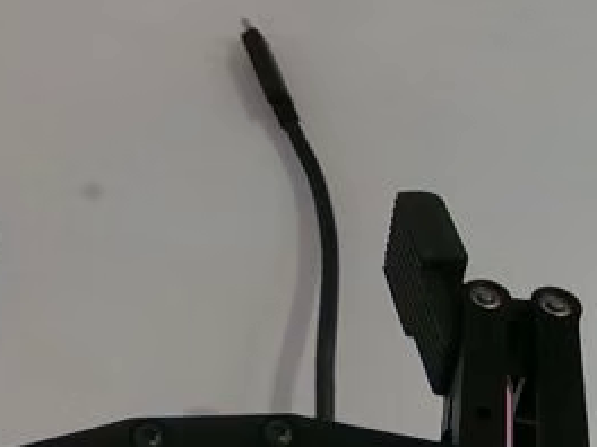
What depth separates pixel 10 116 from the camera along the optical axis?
325 mm

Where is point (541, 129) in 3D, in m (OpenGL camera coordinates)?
(0.079, 0.031, -0.307)

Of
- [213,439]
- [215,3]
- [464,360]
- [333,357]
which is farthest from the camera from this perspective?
[215,3]

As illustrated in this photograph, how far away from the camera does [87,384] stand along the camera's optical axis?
0.880ft

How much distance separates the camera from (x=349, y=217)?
299 millimetres

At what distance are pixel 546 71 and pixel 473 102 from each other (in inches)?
1.14

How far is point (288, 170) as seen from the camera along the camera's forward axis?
313 mm

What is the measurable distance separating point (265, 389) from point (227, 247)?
0.049m

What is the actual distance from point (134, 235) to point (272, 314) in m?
0.054

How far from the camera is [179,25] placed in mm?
345

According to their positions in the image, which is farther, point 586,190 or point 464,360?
point 586,190

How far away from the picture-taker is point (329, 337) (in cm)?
27.7

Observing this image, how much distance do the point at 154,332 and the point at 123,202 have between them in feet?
0.167

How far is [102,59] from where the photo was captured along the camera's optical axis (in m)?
0.336

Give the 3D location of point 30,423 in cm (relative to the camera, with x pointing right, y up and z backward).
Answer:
(-8.0, -6.0, -26.0)

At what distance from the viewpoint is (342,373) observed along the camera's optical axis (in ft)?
0.895

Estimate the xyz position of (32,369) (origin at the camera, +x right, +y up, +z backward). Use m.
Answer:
(-0.082, -0.046, -0.270)

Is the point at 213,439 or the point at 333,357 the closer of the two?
the point at 213,439

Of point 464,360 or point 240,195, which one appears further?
point 240,195

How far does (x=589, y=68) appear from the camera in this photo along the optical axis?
321mm

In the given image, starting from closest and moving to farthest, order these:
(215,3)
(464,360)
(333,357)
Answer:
(464,360) → (333,357) → (215,3)

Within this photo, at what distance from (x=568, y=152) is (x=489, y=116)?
0.090 ft

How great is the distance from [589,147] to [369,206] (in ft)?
0.238
